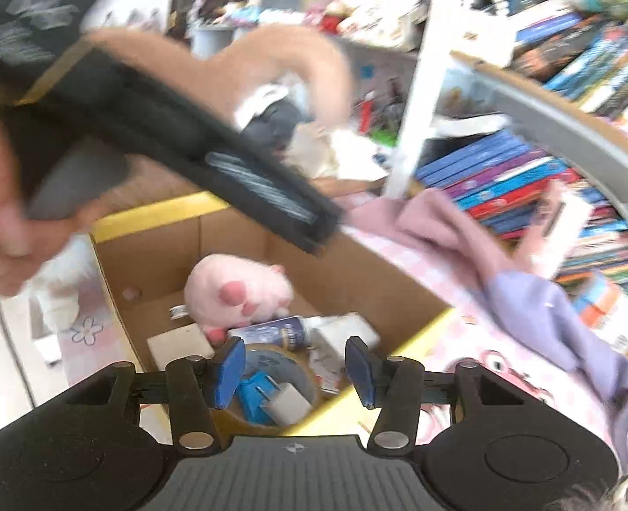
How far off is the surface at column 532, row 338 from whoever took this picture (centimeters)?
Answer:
Approximately 38.0 cm.
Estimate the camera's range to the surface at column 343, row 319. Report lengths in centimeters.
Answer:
Approximately 31.5 cm.
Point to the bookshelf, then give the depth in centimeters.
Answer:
column 539, row 107, 45.8 cm
